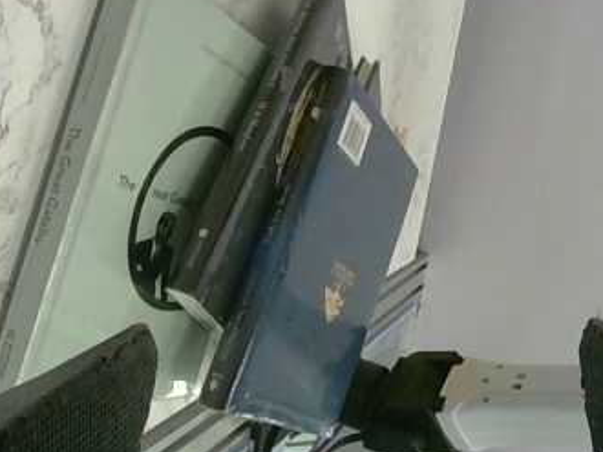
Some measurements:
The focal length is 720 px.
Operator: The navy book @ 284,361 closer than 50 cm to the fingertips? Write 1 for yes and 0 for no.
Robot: 1
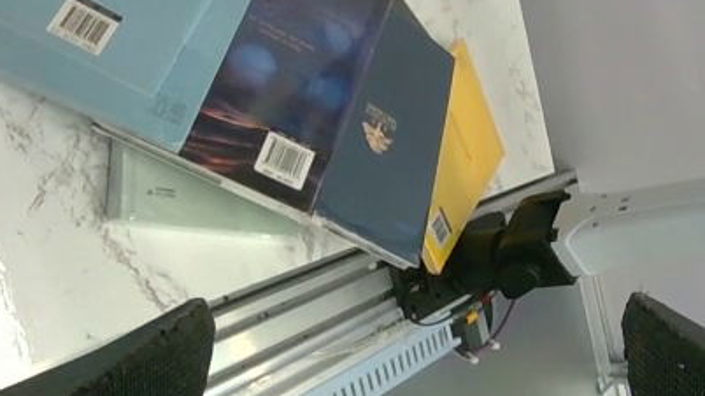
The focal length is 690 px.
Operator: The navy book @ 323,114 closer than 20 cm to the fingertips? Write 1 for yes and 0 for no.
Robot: 0
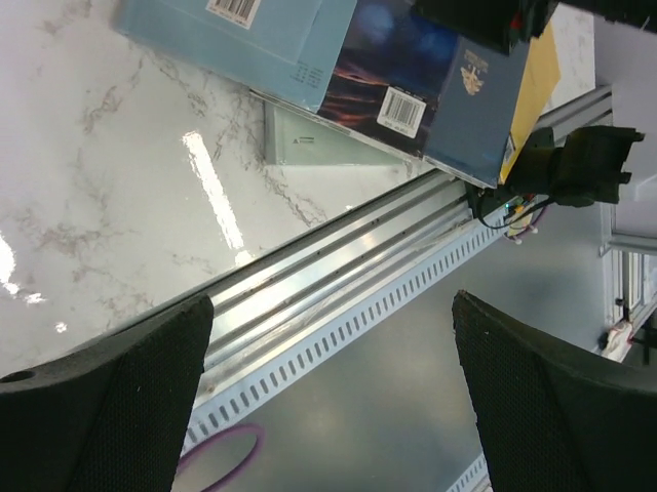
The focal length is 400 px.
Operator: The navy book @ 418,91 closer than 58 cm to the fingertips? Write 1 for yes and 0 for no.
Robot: 1
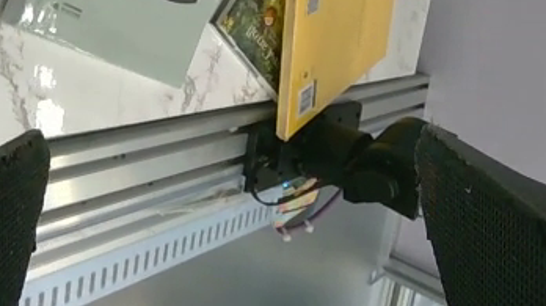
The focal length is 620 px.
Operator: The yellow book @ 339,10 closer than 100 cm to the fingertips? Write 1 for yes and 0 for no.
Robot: 1
